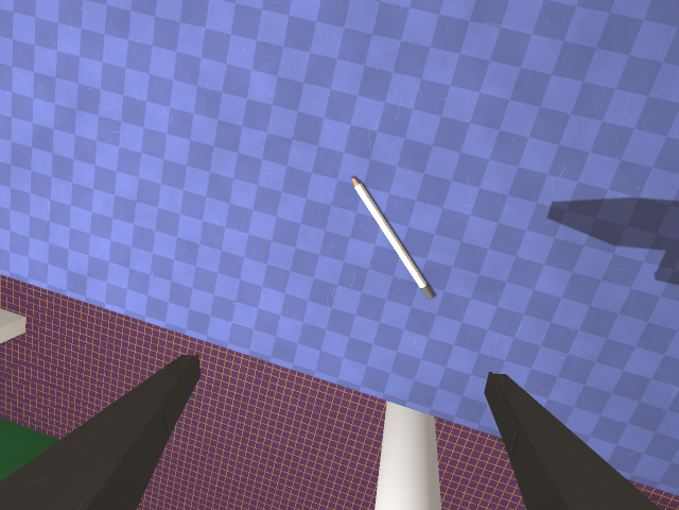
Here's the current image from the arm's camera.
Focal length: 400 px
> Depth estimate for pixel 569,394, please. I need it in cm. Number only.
40.9
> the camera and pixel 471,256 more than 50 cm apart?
No
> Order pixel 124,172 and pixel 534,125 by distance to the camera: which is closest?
pixel 534,125
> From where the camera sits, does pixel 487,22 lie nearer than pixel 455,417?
Yes
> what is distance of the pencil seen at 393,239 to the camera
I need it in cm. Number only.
39.6
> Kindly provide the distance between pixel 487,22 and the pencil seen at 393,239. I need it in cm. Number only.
20.3
